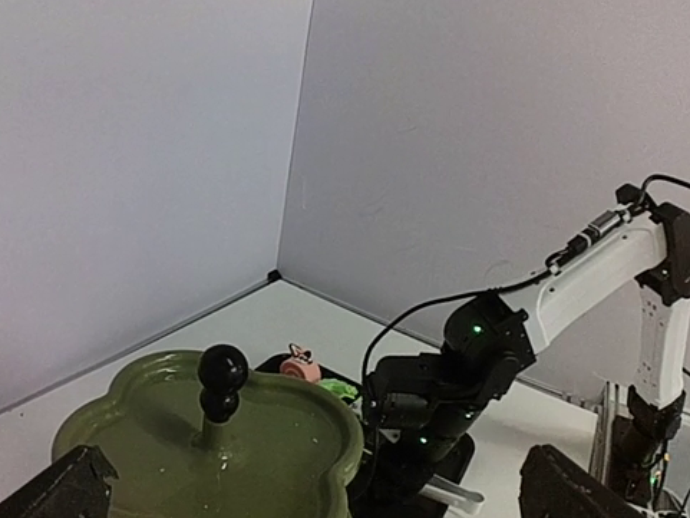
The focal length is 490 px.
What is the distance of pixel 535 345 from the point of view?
44.1 centimetres

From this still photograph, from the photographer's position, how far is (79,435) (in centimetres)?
25.6

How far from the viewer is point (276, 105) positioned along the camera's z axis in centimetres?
89.0

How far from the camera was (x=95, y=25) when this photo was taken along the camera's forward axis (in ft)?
1.64

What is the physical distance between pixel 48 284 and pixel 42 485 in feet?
2.02

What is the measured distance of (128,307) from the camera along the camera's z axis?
2.397 ft

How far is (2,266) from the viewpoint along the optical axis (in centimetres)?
50.5

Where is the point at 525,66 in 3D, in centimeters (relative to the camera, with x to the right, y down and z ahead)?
(30.4, -31.4, 73.3)

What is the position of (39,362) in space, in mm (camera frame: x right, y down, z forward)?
(-434, 155, 598)

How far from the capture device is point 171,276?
2.621ft

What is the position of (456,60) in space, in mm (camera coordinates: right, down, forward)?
(197, -338, 784)

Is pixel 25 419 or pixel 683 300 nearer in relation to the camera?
pixel 683 300

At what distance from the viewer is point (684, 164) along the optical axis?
65.6 cm

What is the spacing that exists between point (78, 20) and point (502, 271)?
78.3cm

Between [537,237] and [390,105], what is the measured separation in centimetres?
35.5

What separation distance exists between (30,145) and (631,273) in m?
0.69

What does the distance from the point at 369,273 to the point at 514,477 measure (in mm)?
506

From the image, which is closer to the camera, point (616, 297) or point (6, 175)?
point (6, 175)

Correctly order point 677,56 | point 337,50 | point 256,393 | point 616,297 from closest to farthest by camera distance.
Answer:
point 256,393
point 677,56
point 616,297
point 337,50

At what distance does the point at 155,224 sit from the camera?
72.6 cm

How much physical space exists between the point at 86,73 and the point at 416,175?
588 mm

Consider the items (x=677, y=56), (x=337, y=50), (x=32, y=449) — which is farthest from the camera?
(x=337, y=50)

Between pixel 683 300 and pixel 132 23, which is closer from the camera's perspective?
pixel 683 300
